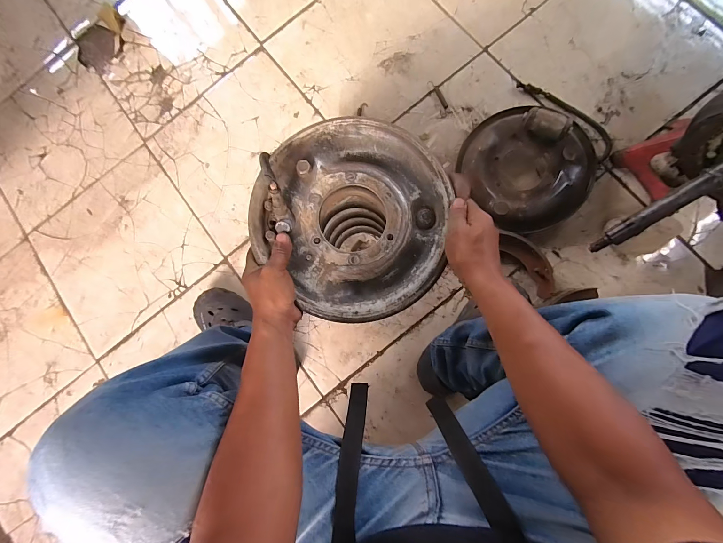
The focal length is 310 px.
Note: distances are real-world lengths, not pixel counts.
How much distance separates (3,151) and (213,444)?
1160 mm

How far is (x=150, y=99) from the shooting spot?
85.6 cm

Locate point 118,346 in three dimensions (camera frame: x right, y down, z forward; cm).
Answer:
(-60.7, 18.7, 78.4)

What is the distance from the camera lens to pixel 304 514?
32.6cm

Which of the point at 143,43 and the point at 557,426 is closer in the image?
the point at 557,426

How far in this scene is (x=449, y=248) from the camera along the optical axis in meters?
0.374

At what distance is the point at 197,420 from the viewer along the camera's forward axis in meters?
0.322

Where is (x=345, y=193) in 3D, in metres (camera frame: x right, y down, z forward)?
(-0.023, -0.109, 0.438)

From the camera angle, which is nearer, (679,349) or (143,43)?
(679,349)

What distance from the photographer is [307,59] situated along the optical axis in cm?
79.8

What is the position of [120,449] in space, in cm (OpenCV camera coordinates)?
(-20.3, 14.9, 26.3)

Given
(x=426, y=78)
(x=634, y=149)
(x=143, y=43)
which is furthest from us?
(x=143, y=43)

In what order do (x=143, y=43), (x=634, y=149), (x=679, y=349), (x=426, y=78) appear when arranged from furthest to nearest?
(x=143, y=43), (x=426, y=78), (x=634, y=149), (x=679, y=349)

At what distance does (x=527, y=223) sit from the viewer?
686 millimetres

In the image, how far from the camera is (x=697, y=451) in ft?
0.865

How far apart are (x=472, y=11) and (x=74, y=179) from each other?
1.129 meters

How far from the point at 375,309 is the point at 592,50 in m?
0.825

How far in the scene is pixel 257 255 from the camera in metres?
0.417

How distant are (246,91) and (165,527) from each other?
883mm

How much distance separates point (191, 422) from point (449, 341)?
413 mm

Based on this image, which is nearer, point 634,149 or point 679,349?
point 679,349

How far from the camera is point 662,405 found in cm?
27.7

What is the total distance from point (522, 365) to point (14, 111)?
1.419m
